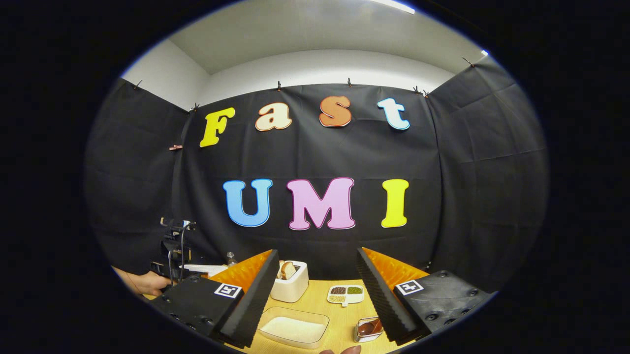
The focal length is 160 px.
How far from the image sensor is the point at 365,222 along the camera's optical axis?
786mm

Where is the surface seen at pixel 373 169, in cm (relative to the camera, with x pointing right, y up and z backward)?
(31.0, 6.5, -81.5)

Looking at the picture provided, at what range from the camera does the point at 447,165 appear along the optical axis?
72.8cm

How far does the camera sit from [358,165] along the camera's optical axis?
32.46 inches

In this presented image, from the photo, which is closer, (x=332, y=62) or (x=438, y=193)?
(x=438, y=193)

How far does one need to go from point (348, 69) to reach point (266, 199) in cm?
129.5

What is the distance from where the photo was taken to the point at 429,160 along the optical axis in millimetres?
795

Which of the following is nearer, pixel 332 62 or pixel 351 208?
pixel 351 208

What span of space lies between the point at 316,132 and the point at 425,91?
112.6 centimetres

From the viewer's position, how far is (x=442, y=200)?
2.451 ft

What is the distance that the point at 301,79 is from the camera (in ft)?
3.250

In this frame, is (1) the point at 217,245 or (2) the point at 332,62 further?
(2) the point at 332,62

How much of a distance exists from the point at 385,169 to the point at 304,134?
505mm

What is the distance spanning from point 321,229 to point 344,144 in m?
0.540

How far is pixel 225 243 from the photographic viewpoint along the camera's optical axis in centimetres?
83.3

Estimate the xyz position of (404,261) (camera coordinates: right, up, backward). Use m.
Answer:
(0.539, -0.568, -0.733)

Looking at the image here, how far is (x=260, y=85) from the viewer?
1014mm
